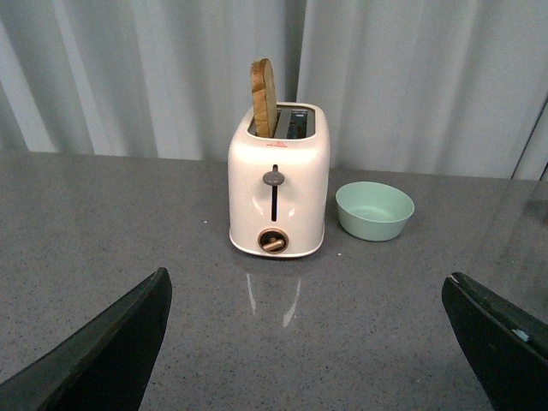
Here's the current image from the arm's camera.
- Find a toaster and give the pixel.
- (277, 193)
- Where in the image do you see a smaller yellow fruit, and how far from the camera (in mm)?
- I can't see the smaller yellow fruit here.
- How far apart, point to point, are point (351, 386) and point (308, 166)? Answer in a sentence.
- In the real scene, point (351, 386) and point (308, 166) are separated by 228 millimeters, point to point.
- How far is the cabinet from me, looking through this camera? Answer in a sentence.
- I'd need a view that shows the cabinet, and this one doesn't.
